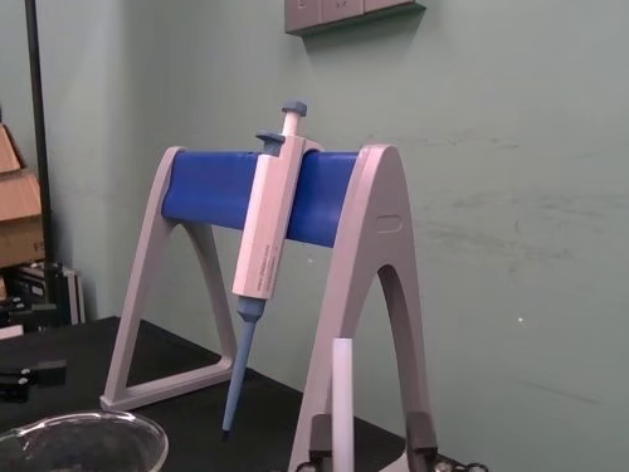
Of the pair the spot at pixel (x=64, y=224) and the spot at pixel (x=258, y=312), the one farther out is the spot at pixel (x=64, y=224).
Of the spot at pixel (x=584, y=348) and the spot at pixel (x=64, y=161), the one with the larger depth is the spot at pixel (x=64, y=161).
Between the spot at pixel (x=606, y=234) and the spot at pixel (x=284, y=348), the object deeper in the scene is the spot at pixel (x=284, y=348).
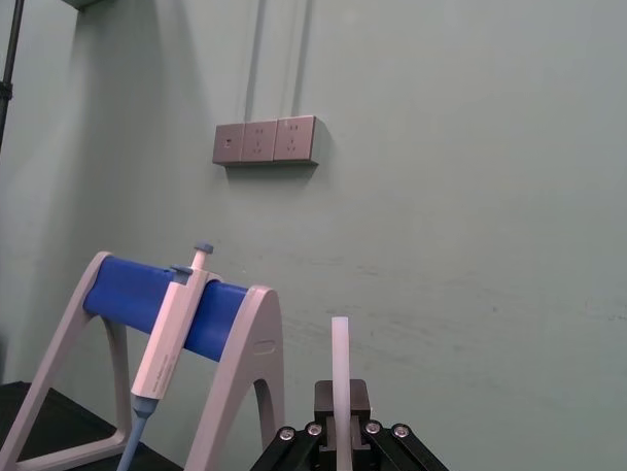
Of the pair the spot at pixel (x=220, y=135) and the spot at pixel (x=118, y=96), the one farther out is the spot at pixel (x=118, y=96).
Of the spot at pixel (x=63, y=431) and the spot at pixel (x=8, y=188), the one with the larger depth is the spot at pixel (x=8, y=188).
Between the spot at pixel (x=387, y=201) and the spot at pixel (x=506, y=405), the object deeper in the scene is the spot at pixel (x=387, y=201).
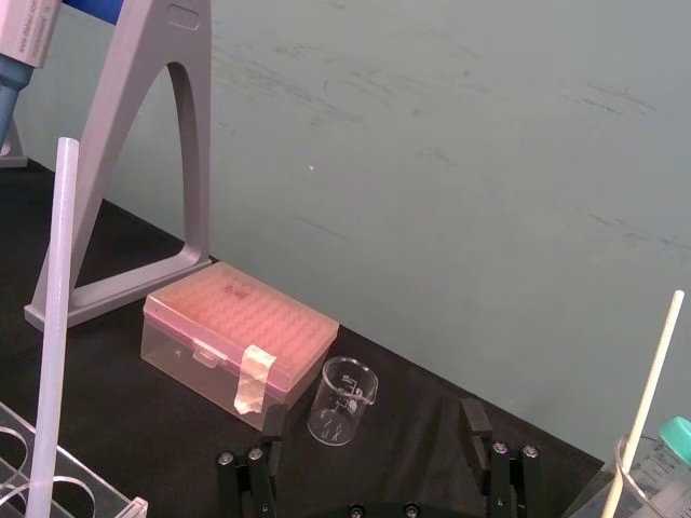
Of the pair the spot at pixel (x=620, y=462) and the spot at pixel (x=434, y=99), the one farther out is the spot at pixel (x=434, y=99).
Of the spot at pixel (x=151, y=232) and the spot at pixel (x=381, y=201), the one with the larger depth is the spot at pixel (x=381, y=201).
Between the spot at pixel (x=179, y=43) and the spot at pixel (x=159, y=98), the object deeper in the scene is the spot at pixel (x=159, y=98).
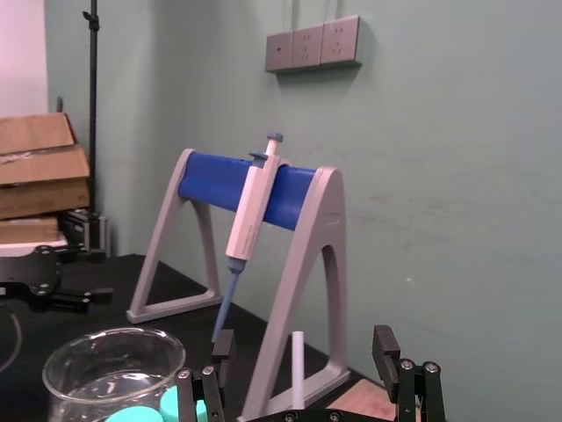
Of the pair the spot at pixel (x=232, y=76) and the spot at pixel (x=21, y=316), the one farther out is the spot at pixel (x=232, y=76).
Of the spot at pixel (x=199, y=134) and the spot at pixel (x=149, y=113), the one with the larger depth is the spot at pixel (x=149, y=113).
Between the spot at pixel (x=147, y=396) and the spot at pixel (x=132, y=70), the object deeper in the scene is the spot at pixel (x=132, y=70).
